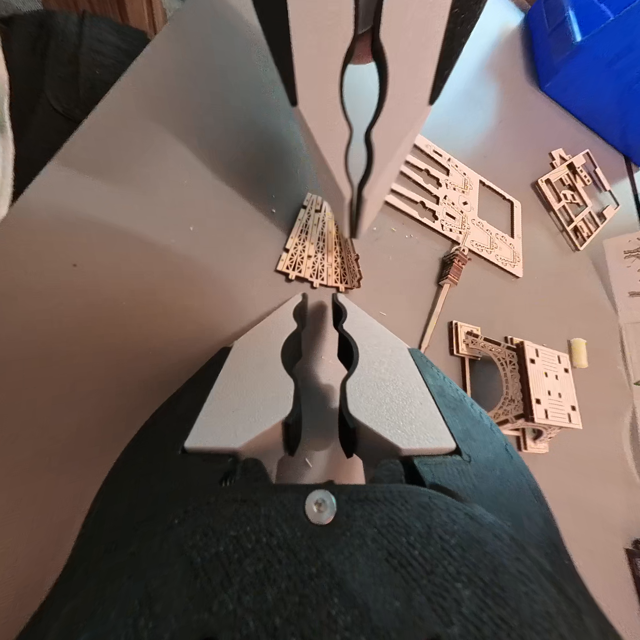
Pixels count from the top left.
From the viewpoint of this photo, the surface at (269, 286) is 0.15 meters away.
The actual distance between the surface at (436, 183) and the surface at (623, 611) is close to 0.34 meters.
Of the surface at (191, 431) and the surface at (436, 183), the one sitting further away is the surface at (436, 183).
